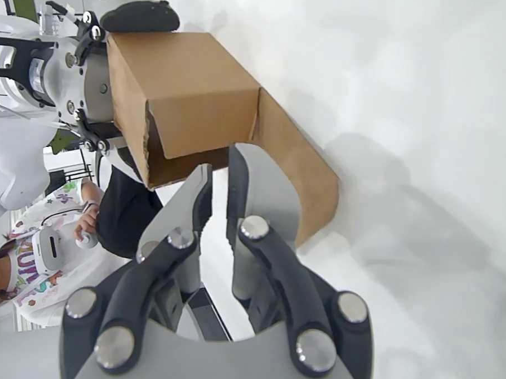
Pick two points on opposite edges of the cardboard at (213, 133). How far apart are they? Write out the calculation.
Actual size ≈ 10.2 cm
Opposite edges: (158, 186), (261, 87)
Size in the image = √((261 − 158)² + (186 − 87)²) = 143 px
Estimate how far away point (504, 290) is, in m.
0.09
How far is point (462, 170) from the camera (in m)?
0.09
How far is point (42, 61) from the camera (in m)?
0.23
